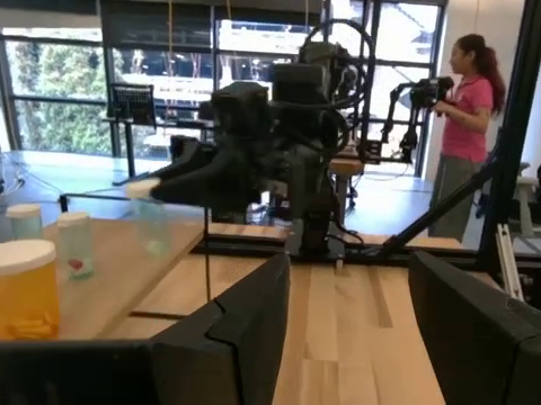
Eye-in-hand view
distance camera to the bottle at (74, 221): 331 mm
the bottle at (74, 221) left/right from fingers: left by 231 mm
gripper advance to level with the white cap at (9, 258): 114 mm
the white cap at (9, 258) left/right of gripper: left
